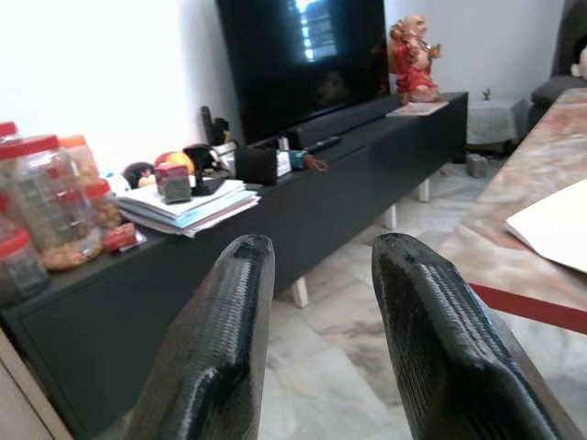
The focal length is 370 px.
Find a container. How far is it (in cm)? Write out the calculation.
Pixel: (48, 197)
Opposite edges: (21, 138), (72, 266)
Size in the image = √((72 − 21)² + (266 − 138)²) = 138 px
Physical size ≈ 25.6 cm
Distance from the camera = focal length × physical size / size in the image = 370 × 25.6 / 138 = 68.6 cm
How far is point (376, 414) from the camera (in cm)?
92.3
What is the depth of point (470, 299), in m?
0.07
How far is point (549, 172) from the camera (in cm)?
42.4
